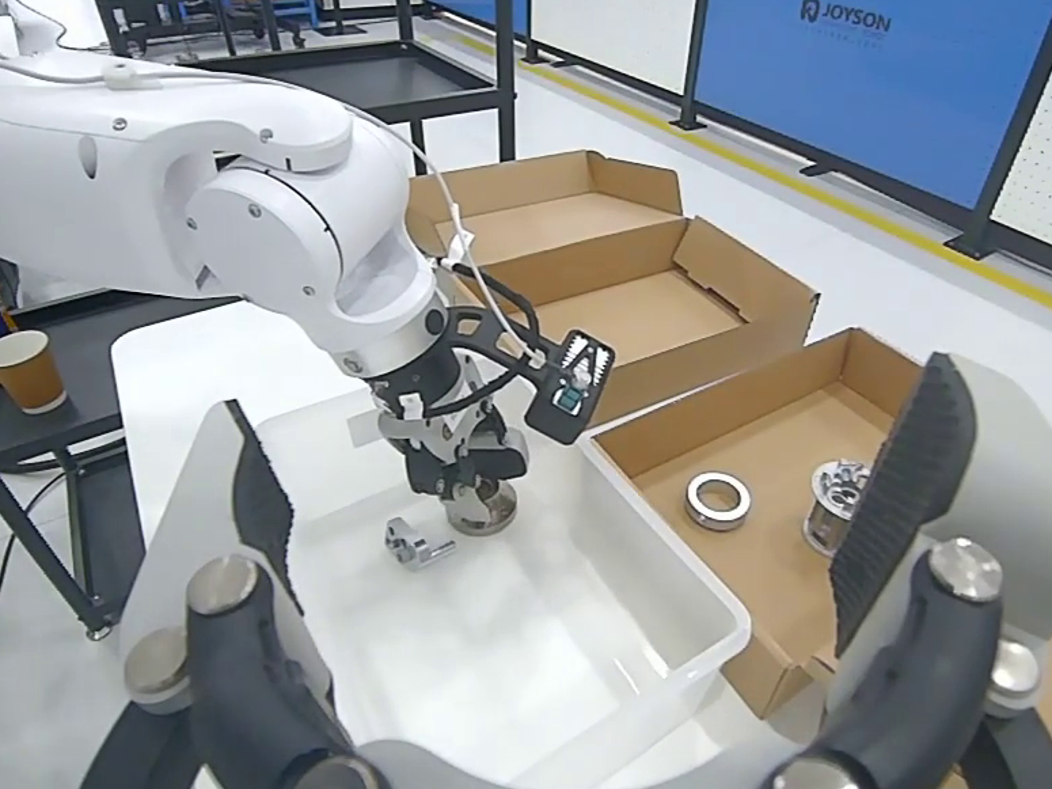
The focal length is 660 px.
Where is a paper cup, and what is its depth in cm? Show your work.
Position in the image: (21, 360)
Edge pixels: (9, 334), (35, 413)
Size in pixels = sqrt((35 - 9)^2 + (413 - 334)^2) = 83 px
True size ≈ 10.5 cm
Distance = focal length * true size / size in pixels = 660 * 10.5 / 83 = 83.5 cm
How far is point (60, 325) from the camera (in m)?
0.925
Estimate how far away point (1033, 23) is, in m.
1.637
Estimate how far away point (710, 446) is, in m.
0.558
